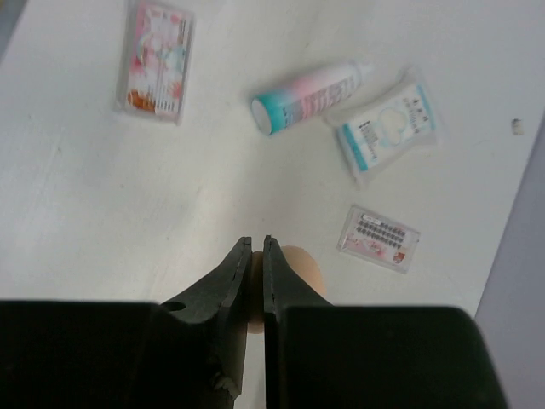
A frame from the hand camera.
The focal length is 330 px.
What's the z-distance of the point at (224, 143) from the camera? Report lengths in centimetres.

37.7 centimetres, roughly.

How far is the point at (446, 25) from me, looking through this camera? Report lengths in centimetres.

Roughly 47.1 centimetres from the viewpoint.

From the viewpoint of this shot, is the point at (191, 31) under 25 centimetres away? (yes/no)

no

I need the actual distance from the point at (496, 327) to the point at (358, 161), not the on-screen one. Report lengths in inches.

That's roughly 14.1 inches.

